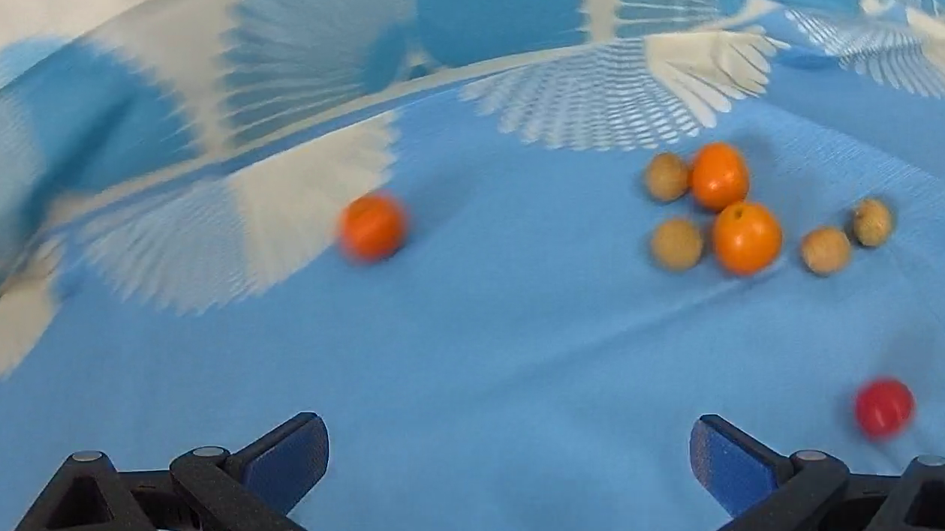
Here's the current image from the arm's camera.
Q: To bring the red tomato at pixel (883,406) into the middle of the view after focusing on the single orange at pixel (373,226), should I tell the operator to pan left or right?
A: right
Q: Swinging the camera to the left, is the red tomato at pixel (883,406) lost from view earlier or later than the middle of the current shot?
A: earlier
